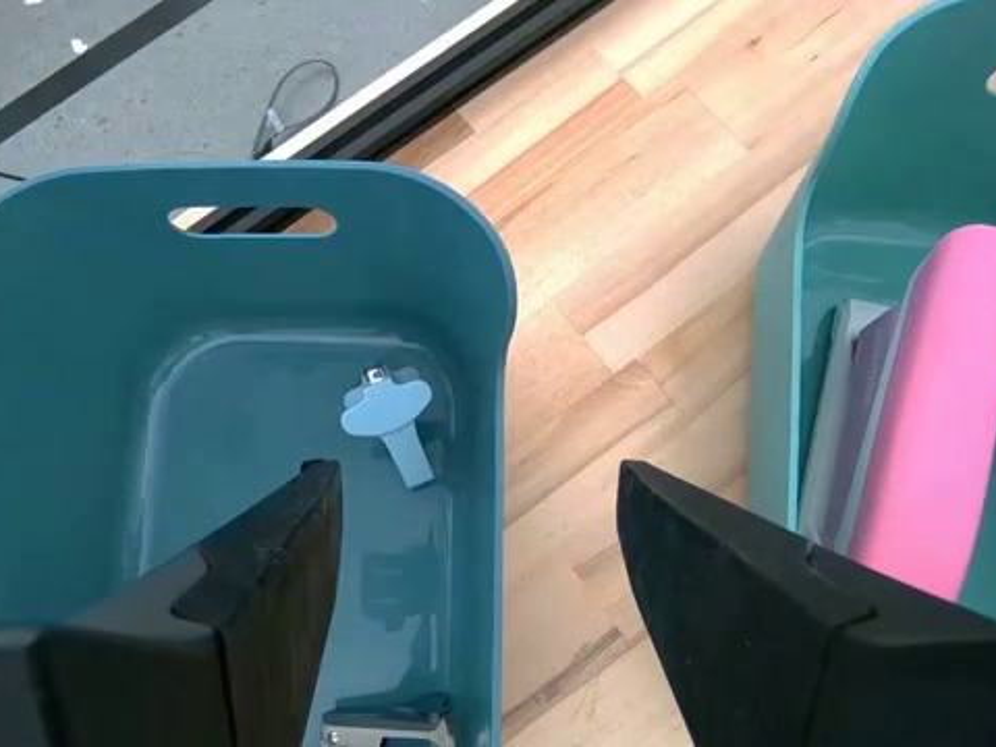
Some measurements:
**Compute the lateral displacement of the blue rounded plastic bin at pixel <3, 270> from the center of the fingertips. Use inches. Use signs: + is left.**
+6.0

**What forward distance along the gripper's pointing direction separates the fingertips from the blue rounded plastic bin at pixel <3, 270> (inches)?**
5.0

